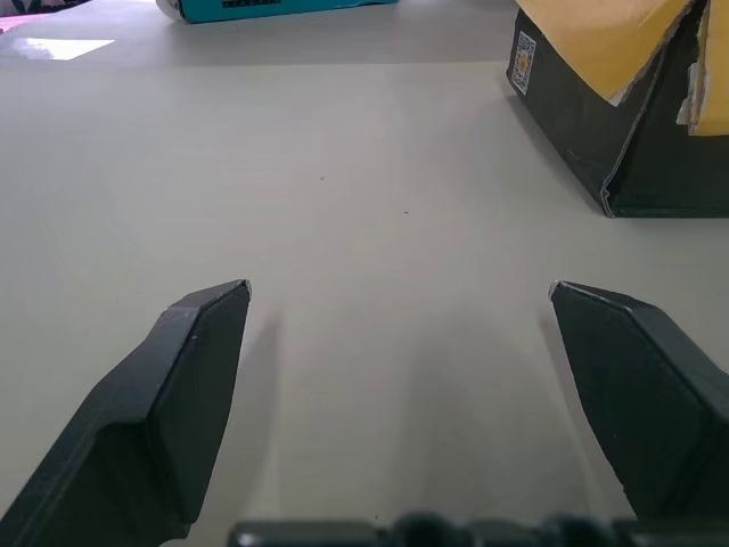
From the viewpoint of this photo, the spot at pixel x=637, y=33 is 127 mm away.
Comparing the spot at pixel x=706, y=218 and the spot at pixel x=378, y=503, the smaller distance from the camera belongs to the spot at pixel x=378, y=503.
The offset in depth of the spot at pixel x=623, y=155 relative to the spot at pixel x=424, y=439 is 52 mm.
